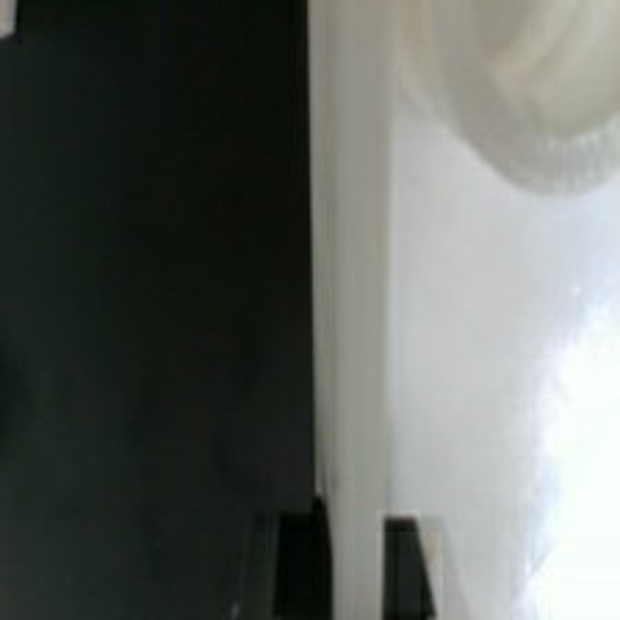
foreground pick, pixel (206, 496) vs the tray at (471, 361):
The tray at (471, 361)
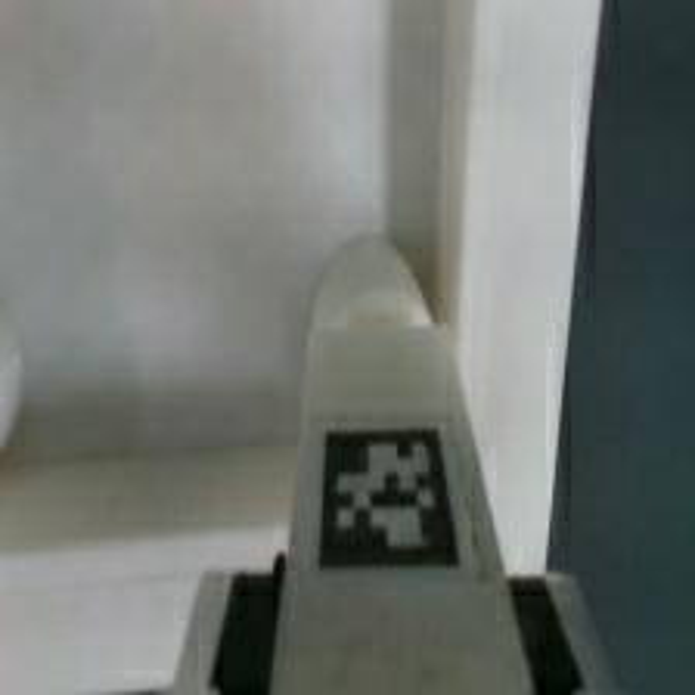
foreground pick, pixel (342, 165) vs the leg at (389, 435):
The leg at (389, 435)
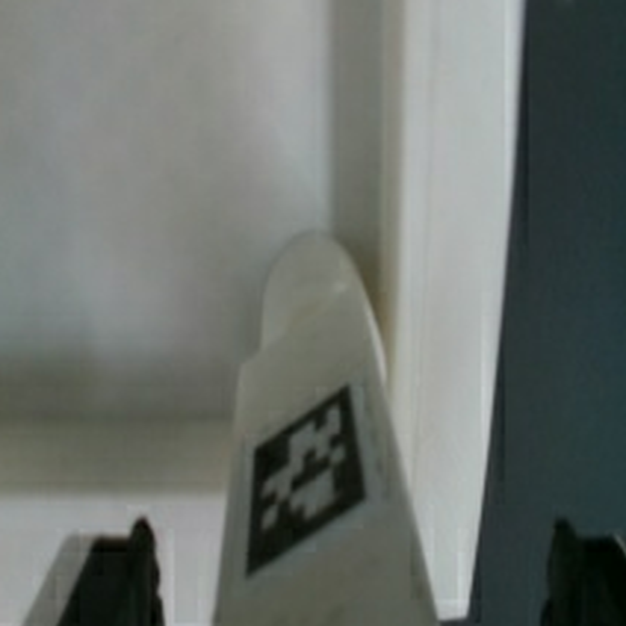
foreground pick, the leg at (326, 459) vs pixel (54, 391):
The leg at (326, 459)
